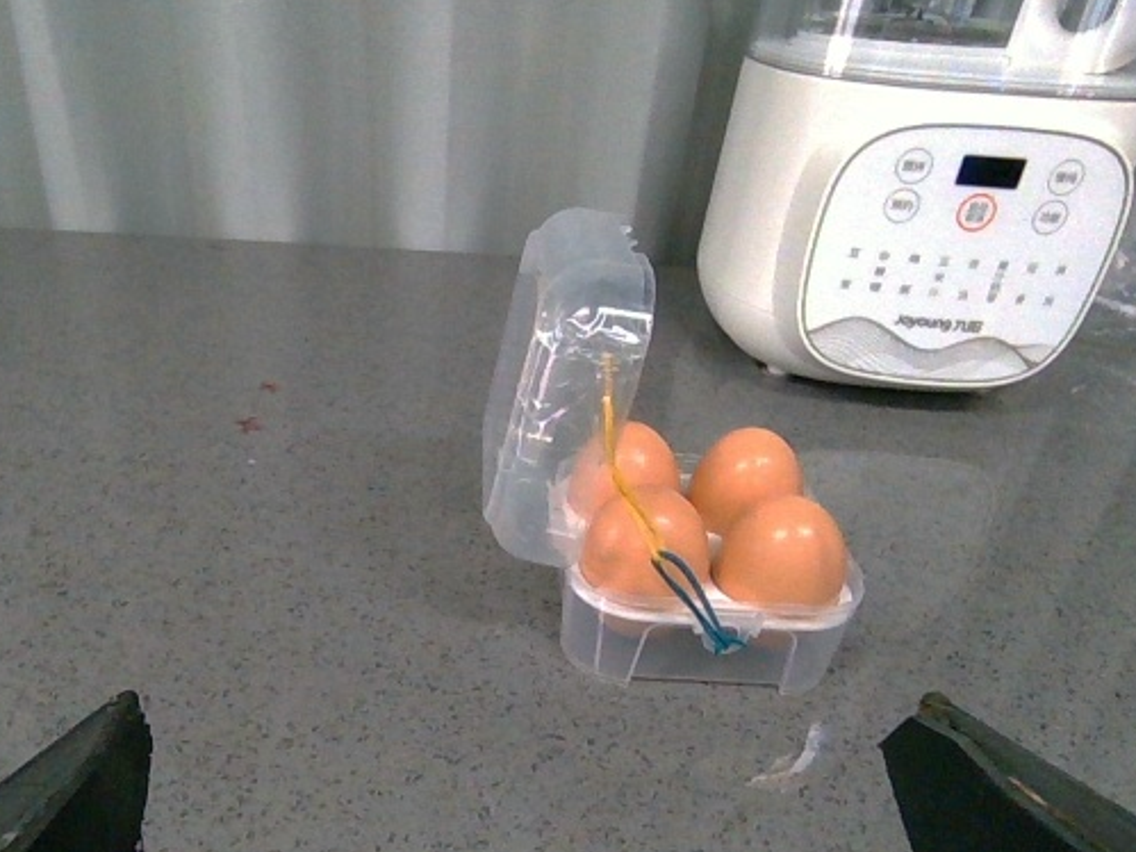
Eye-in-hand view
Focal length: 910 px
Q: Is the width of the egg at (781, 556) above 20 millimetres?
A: Yes
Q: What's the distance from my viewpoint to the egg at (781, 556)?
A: 29.0 centimetres
